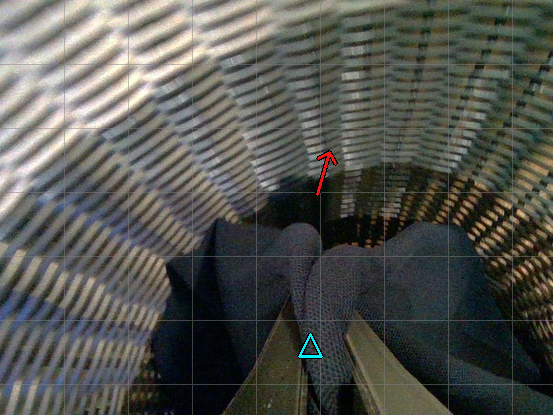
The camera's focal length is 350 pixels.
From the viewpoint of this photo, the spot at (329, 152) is 25 centimeters away.
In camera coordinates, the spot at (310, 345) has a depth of 7 centimeters.
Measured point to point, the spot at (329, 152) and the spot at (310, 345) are 19 centimeters apart.
